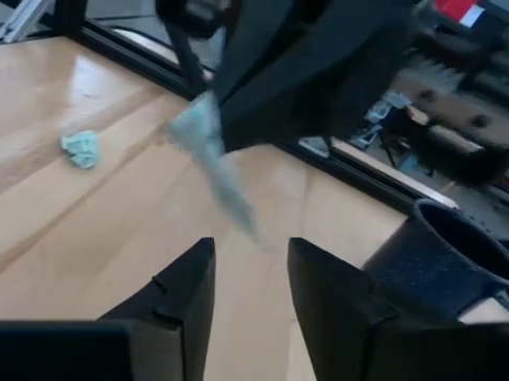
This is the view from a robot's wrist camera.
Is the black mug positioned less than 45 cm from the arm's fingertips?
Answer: Yes
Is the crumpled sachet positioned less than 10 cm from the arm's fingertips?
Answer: No
